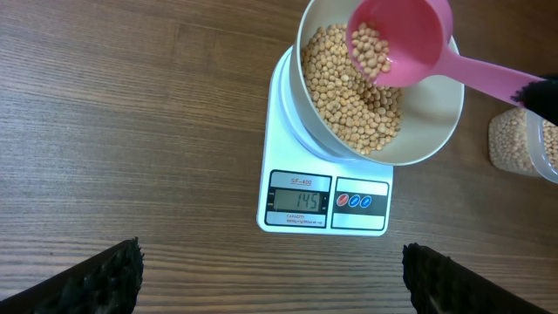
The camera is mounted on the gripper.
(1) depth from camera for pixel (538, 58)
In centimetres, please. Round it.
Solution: About 46 cm from the camera.
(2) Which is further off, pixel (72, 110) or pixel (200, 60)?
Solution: It's pixel (200, 60).
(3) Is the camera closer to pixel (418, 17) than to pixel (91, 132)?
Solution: yes
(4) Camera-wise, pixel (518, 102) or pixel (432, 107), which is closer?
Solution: It looks like pixel (518, 102) is nearer.
